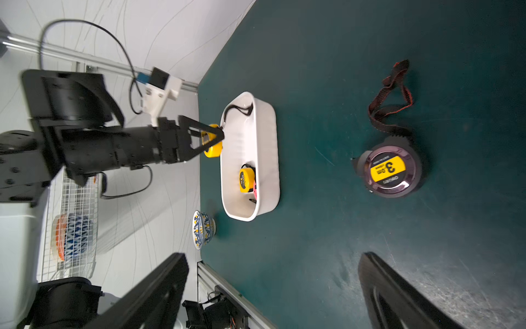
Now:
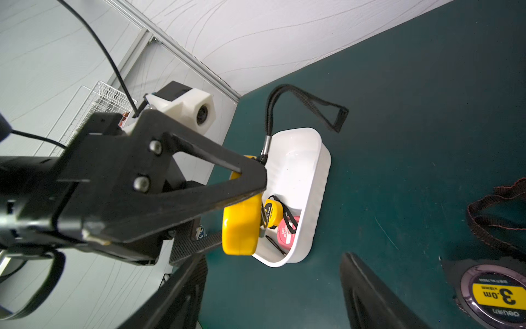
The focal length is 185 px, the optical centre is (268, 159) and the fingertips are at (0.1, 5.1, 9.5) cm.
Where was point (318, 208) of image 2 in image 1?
[275, 159]
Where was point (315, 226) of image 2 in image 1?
[278, 174]
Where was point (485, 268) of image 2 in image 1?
[376, 152]
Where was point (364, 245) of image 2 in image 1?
[313, 174]
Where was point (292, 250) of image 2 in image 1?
[258, 201]
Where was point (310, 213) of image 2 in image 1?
[267, 165]
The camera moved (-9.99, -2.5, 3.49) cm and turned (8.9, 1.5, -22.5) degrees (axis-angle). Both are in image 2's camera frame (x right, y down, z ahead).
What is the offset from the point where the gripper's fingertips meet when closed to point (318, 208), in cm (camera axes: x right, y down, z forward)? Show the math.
Match in image 1: (275, 159)
Lens distortion: small
Without the rotation = (275, 159) rotated by (-8.9, -1.5, 22.5) degrees = (264, 189)
Parallax in x = 264 − 318 = -54 px
Pixels from centre = 264 − 268 = -4 px
Depth = (focal length × move right − pixels from centre × move ahead) ÷ parallax = (185 × (-9.99) − (-4) × 3.49) ÷ (-54) = (-1848.15 − (-13.96)) ÷ (-54) = -1834.19 ÷ (-54) = 34.0 cm
Right of the camera ≈ 9.2 cm
Down from the camera ≈ 8.3 cm
Offset = (right, down, depth) − fingertips = (9.2, 8.3, 34.0) − (0.1, 5.1, 9.5) = (9.1, 3.2, 24.5) cm
Would closing now pinch that exact spot? no
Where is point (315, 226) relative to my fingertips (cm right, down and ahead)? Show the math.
Match in image 1: (278, 174)
Lens distortion: small
Without the rotation = (278, 174) rotated by (-8.9, -1.5, 22.5) degrees = (261, 205)
Parallax in x = 261 − 315 = -54 px
Pixels from centre = 261 − 268 = -7 px
Depth = (focal length × move right − pixels from centre × move ahead) ÷ parallax = (185 × (-9.99) − (-7) × 3.49) ÷ (-54) = (-1848.15 − (-24.43)) ÷ (-54) = -1823.72 ÷ (-54) = 33.8 cm
Right of the camera ≈ 8.6 cm
Down from the camera ≈ 11.3 cm
Offset = (right, down, depth) − fingertips = (8.6, 11.3, 33.8) − (0.1, 5.1, 9.5) = (8.5, 6.2, 24.3) cm
Would closing now pinch that exact spot? no
